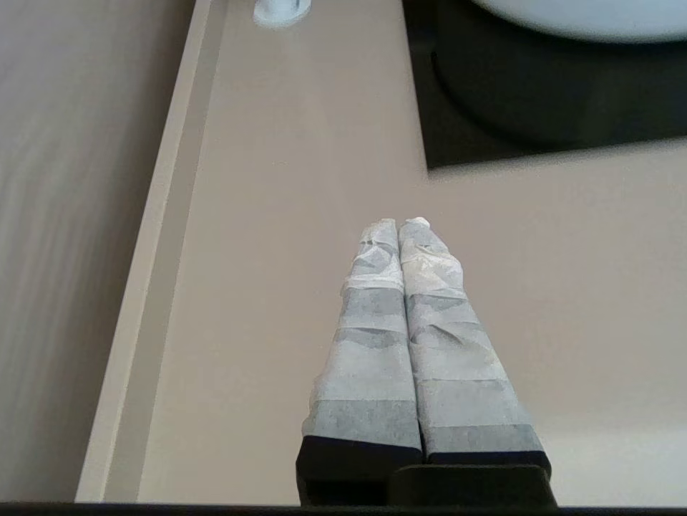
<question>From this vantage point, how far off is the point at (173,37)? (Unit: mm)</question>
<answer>448 mm from the camera.</answer>
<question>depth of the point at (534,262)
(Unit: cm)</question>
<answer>28.4 cm or so.</answer>
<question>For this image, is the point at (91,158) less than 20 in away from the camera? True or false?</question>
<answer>true</answer>
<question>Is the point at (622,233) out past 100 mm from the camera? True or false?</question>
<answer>true</answer>
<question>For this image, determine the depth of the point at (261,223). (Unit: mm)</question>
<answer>I'd say 334 mm.</answer>
